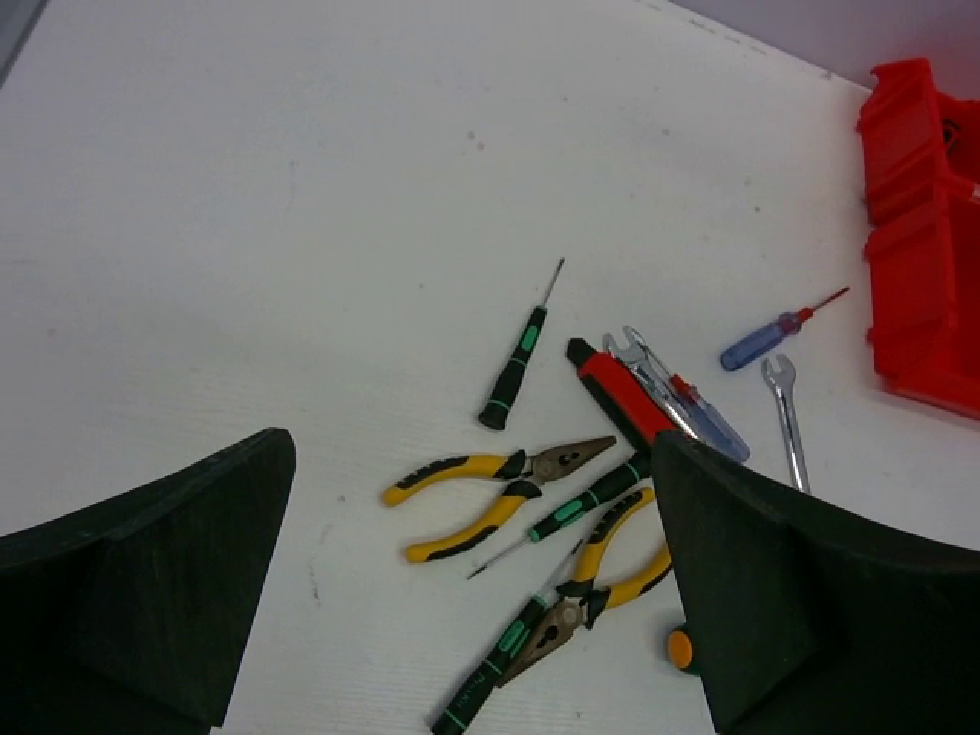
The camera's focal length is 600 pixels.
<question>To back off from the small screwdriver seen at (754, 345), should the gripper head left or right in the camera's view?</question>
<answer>left</answer>
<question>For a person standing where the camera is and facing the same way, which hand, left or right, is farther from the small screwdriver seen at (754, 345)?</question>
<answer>left</answer>
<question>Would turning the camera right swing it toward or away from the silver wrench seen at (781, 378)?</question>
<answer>toward</answer>
